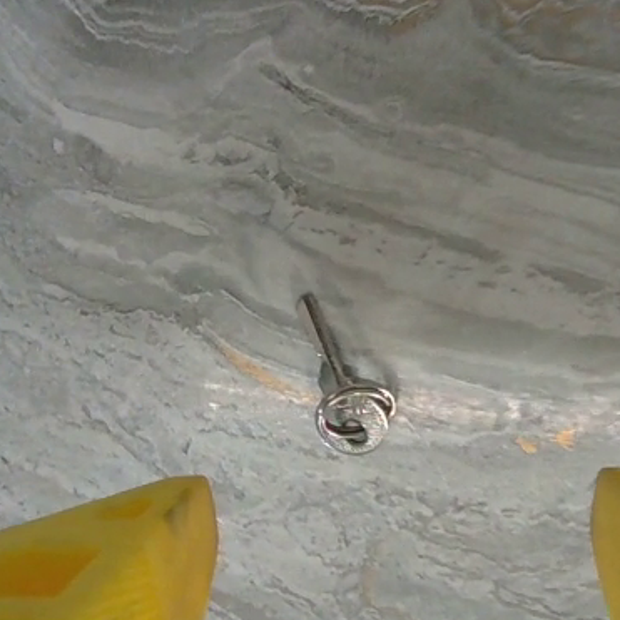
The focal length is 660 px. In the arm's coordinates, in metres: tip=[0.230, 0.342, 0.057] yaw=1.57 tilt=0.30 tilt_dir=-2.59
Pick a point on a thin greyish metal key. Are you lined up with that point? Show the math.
Thin greyish metal key: at (353, 415)
Spot straight below the gripper: (436, 396)
Gap right in the image ≈ -0.017 m
Gap up in the image ≈ -0.004 m
Image right, in the arm's axes = (cos(yaw), sin(yaw)) = (cos(1.57), sin(1.57)) = (0.001, 1.000)
Image up, in the arm's axes = (-sin(yaw), cos(yaw)) = (-1.000, 0.001)
Move = gap right × image right + gap up × image up = -0.017 × (0.001, 1.000) + (-0.004) × (-1.000, 0.001) = (0.004, -0.017) m
Target = tip + move = (0.230, 0.342) + (0.004, -0.017) = (0.234, 0.325) m
Length of the move = √(0.004² + (-0.017)²) = 0.017 m
Lined up (within 0.02 m)? 0.017 < 0.02, so yes
